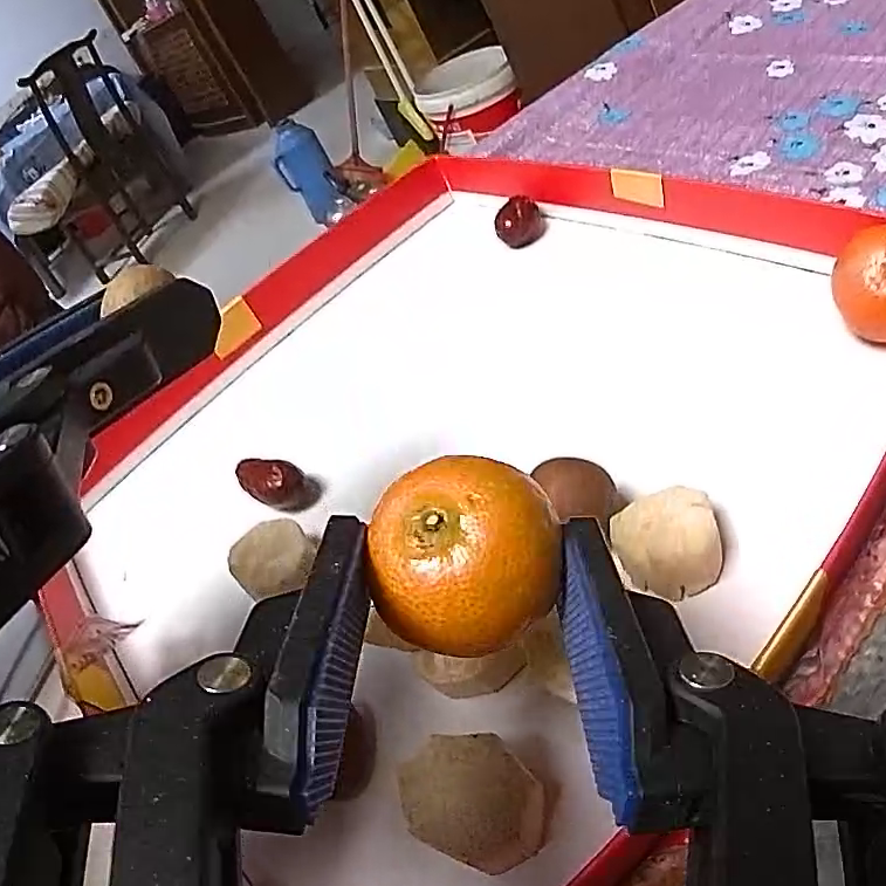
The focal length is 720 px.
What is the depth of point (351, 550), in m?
0.106
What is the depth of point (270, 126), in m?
3.802
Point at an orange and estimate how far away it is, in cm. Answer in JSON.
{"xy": [461, 536], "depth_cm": 10.5}
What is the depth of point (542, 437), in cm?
21.9
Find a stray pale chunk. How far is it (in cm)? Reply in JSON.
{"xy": [474, 801], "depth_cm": 12.1}
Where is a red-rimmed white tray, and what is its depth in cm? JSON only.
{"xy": [670, 341], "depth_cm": 22.9}
